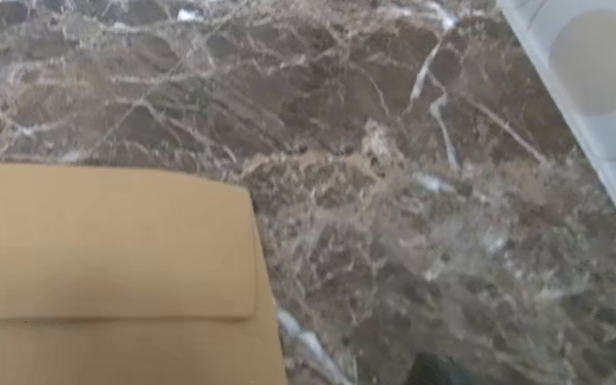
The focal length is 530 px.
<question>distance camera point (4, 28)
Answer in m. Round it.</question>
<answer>0.19 meters</answer>
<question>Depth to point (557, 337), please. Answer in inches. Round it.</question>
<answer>9 inches</answer>
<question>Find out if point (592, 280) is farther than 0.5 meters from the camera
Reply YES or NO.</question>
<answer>NO</answer>
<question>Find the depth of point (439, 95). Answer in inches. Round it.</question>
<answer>10 inches</answer>
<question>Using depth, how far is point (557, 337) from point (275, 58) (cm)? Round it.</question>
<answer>14 centimeters</answer>
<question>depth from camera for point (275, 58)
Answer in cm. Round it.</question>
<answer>24 centimeters</answer>
